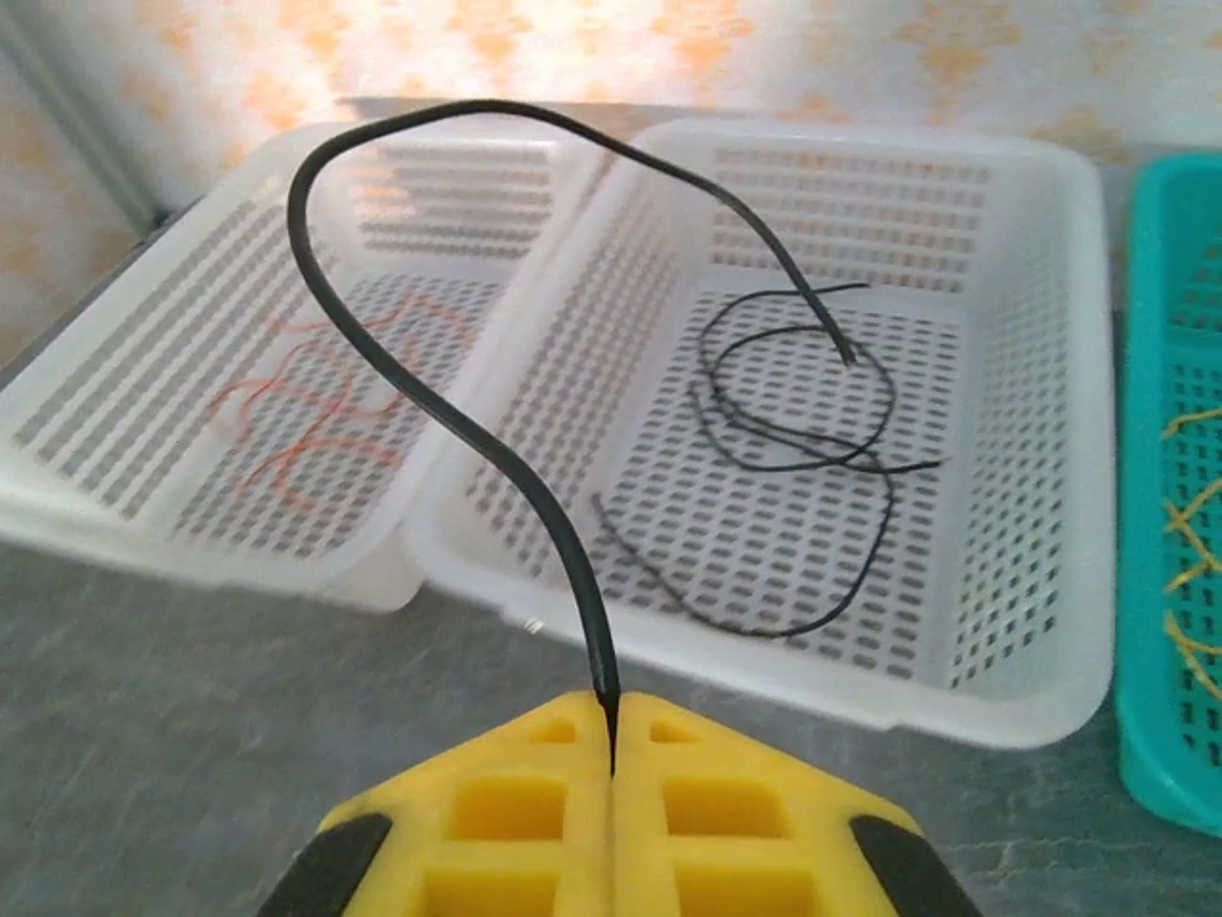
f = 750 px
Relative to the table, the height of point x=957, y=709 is 10.5 centimetres.
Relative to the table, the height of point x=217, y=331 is 4.6 centimetres.
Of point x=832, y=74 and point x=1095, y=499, point x=1095, y=499 is lower.
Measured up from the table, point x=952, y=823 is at 0.0 centimetres.
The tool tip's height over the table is 25.8 centimetres.
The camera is 35.3 centimetres above the table.
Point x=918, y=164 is 8.5 centimetres above the table.
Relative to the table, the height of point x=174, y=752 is 0.0 centimetres.
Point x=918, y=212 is 5.8 centimetres above the table.
